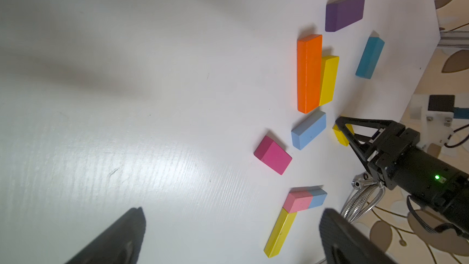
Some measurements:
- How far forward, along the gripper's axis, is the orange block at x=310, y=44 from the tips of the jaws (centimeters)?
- approx. 15.7 centimeters
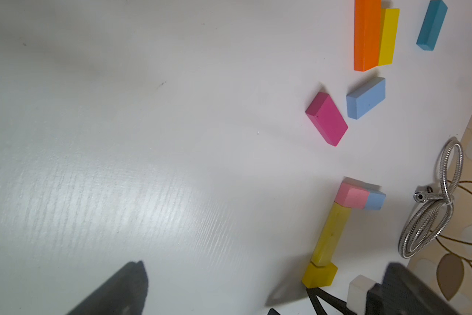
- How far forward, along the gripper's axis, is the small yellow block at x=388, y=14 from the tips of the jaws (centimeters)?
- approx. 24.8 centimeters
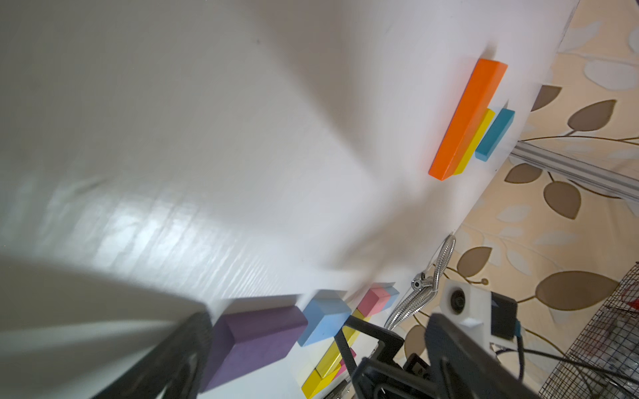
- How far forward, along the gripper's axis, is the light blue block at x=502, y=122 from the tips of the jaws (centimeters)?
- approx. 23.5 centimeters
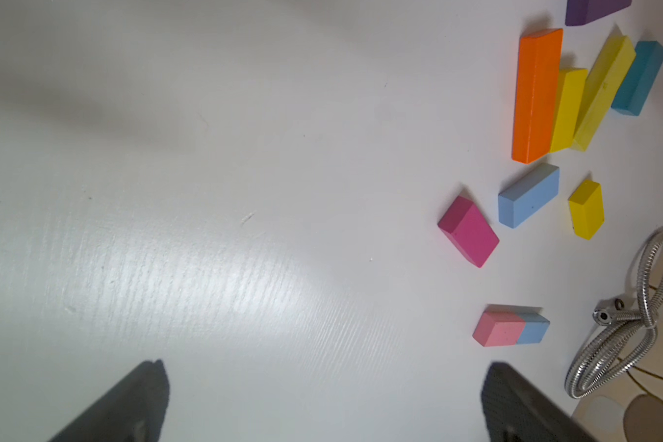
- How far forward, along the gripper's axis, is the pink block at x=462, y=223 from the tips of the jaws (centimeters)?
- approx. 14.9 centimeters
